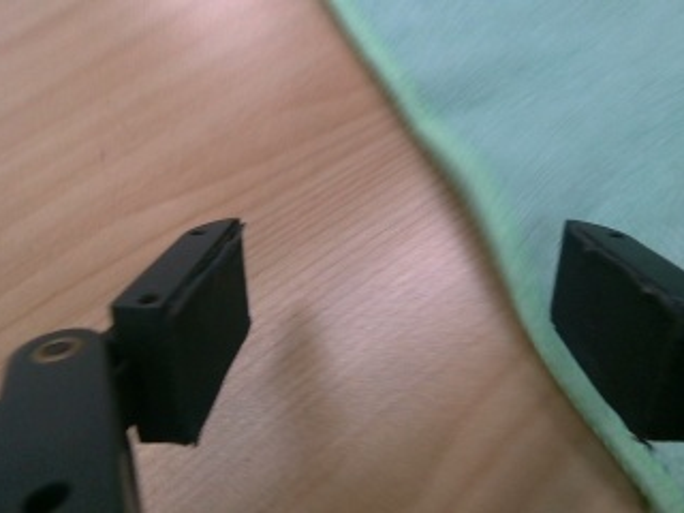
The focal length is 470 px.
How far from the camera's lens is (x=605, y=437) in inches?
4.13

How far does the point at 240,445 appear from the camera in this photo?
0.385 ft

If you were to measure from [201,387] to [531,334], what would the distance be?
81 millimetres

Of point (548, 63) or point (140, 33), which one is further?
point (140, 33)

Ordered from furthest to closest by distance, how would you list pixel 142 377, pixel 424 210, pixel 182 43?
1. pixel 182 43
2. pixel 424 210
3. pixel 142 377

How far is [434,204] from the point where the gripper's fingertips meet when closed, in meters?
0.033

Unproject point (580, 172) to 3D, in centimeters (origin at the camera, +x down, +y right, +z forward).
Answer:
(-2.5, 7.0, 13.1)

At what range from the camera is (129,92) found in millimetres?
167

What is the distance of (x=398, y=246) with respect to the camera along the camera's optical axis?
13.1 cm

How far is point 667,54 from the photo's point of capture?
0.466ft

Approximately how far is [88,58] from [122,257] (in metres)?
0.085

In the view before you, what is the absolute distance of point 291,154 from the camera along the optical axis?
148 millimetres

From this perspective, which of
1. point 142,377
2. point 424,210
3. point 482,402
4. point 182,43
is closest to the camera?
point 142,377

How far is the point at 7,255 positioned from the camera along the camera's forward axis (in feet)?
0.487

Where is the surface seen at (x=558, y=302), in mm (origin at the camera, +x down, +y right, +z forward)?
(10, 49, 102)

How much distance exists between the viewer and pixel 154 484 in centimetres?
11.7

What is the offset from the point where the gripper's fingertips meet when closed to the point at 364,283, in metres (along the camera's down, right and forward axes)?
(0.012, -0.005, 0.021)

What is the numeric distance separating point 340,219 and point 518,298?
0.054 meters

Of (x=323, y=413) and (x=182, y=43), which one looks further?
(x=182, y=43)

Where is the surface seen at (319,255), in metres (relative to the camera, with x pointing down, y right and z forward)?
(0.000, -0.006, 0.133)

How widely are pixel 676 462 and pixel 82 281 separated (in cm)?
16.3

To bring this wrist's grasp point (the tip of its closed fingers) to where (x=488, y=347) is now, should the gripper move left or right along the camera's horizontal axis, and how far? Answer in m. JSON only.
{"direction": "right", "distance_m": 0.026}

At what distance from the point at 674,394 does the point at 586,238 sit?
0.104 feet

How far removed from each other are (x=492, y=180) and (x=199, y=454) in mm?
109

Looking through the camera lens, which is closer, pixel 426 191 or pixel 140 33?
pixel 426 191

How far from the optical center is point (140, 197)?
0.491 feet

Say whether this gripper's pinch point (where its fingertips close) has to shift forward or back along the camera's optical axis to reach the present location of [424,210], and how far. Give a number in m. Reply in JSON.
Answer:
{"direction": "forward", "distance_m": 0.027}
